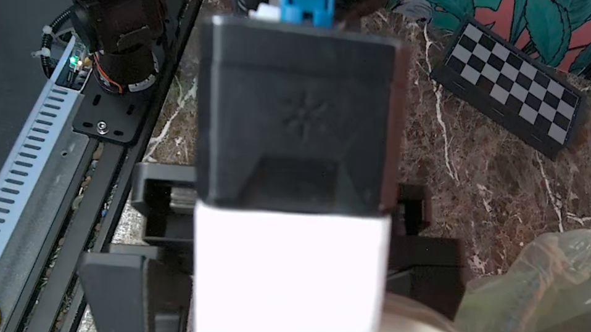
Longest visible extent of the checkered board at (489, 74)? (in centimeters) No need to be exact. 23 centimetres
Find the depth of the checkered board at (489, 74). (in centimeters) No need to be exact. 67 centimetres
